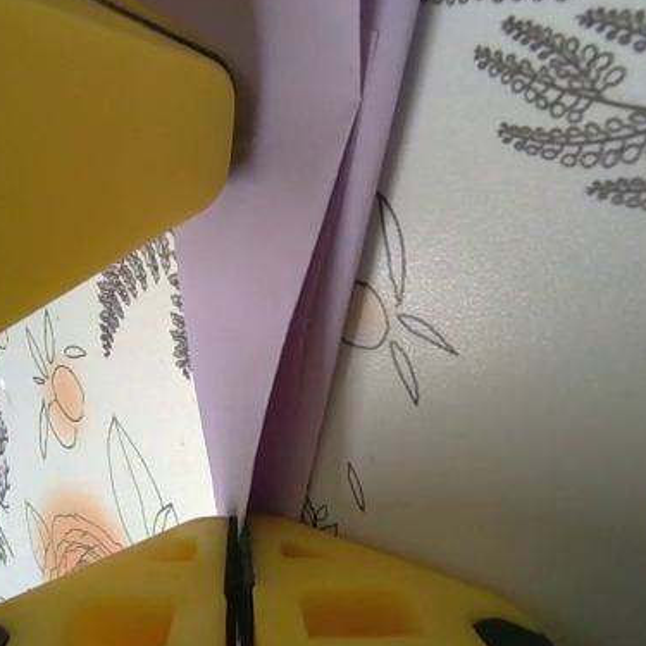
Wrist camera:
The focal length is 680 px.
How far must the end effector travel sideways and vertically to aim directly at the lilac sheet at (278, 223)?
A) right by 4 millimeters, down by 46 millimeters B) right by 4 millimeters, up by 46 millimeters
B
